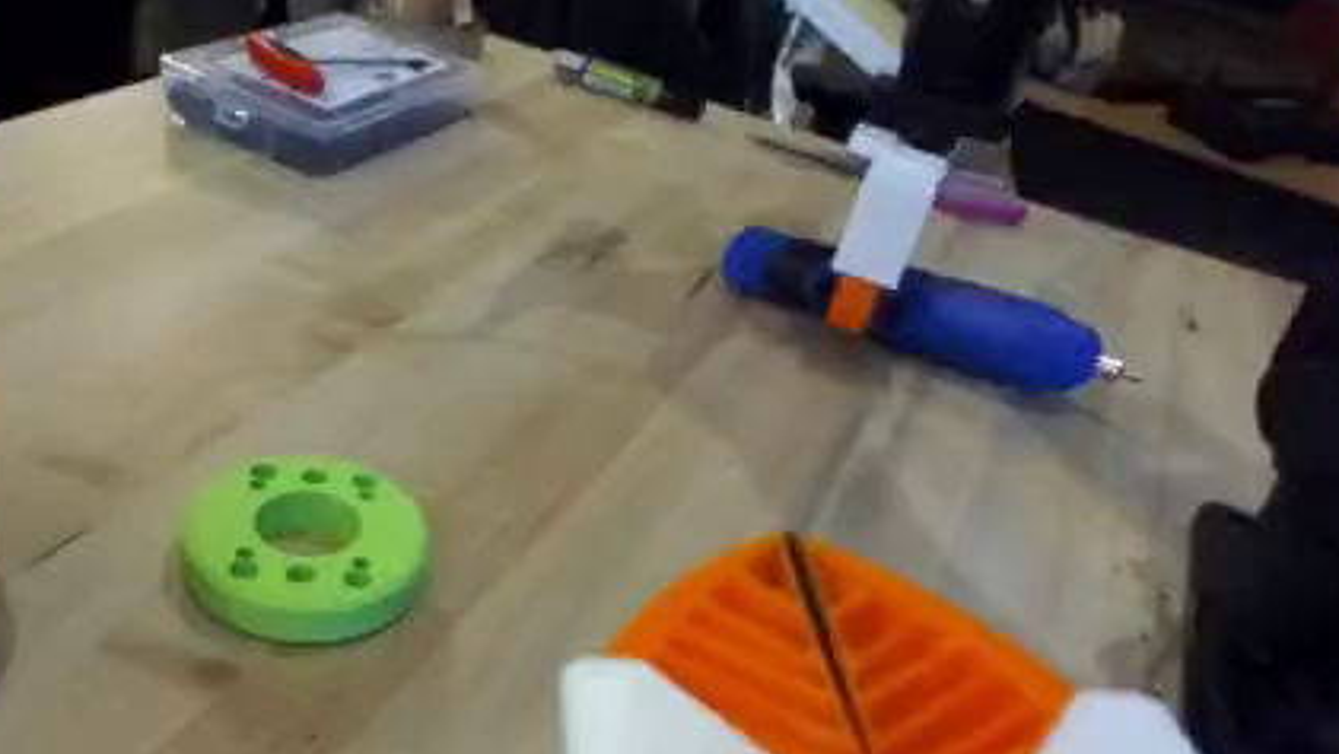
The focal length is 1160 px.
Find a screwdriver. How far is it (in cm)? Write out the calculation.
Pixel: (965, 326)
Edges: (722, 258), (1135, 376)
Apparent size = sqrt((1135 - 722)^2 + (376 - 258)^2) = 430 px
True size ≈ 23.9 cm
Distance from the camera = focal length * true size / apparent size = 1160 * 23.9 / 430 = 64.5 cm
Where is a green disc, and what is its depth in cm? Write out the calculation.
Pixel: (306, 532)
Edges: (176, 550), (427, 550)
Apparent size = 427 - 176 = 251 px
True size ≈ 8.6 cm
Distance from the camera = focal length * true size / apparent size = 1160 * 8.6 / 251 = 39.7 cm
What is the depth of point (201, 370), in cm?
51.9
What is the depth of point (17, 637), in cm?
37.5
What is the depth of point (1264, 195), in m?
1.401
